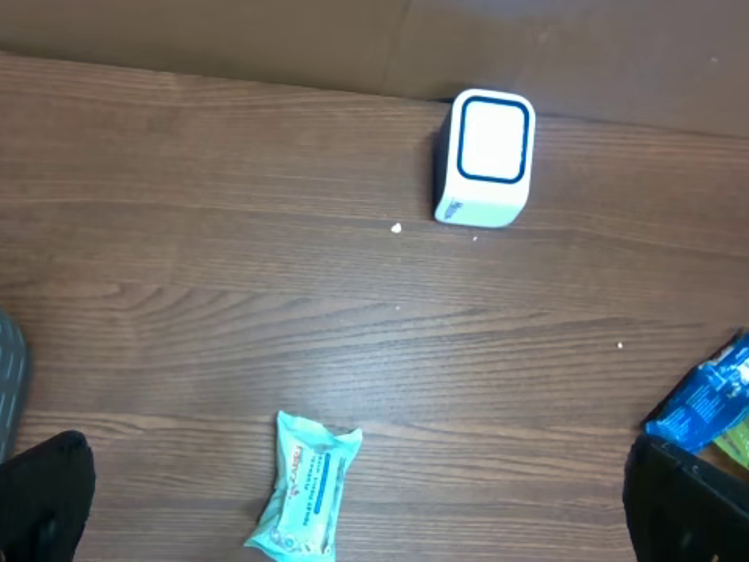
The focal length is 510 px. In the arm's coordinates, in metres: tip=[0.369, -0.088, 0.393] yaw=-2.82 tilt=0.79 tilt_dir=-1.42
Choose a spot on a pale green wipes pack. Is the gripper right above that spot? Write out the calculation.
Pale green wipes pack: at (294, 536)
Spot straight below the gripper: (278, 451)
Gap right in the image: about 0.016 m
Gap up in the image: about -0.067 m
Image right, in the arm's axes = (cos(yaw), sin(yaw)) = (cos(-2.82), sin(-2.82)) = (-0.949, -0.316)
Image up, in the arm's axes = (-sin(yaw), cos(yaw)) = (0.316, -0.949)
Move = gap right * image right + gap up * image up = 0.016 * (-0.949, -0.316) + (-0.067) * (0.316, -0.949) = (-0.036, 0.059) m
Target = tip + move = (0.369, -0.088) + (-0.036, 0.059) = (0.333, -0.029) m
Length of the move = sqrt((-0.036)^2 + 0.059^2) = 0.069 m
Lined up (within 0.02 m)? 0.069 >= 0.02, so no
